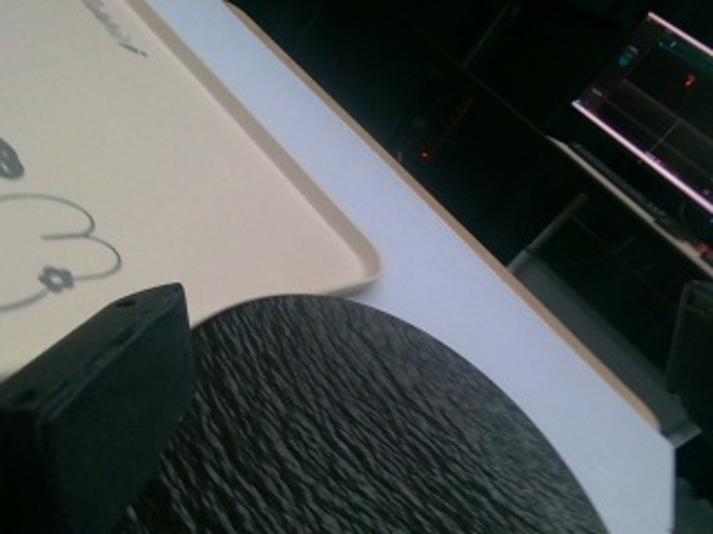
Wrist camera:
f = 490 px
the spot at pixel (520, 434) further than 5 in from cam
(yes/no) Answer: Yes
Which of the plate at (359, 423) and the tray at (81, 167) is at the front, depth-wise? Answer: The plate
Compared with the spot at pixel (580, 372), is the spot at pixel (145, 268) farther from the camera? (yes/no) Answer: No
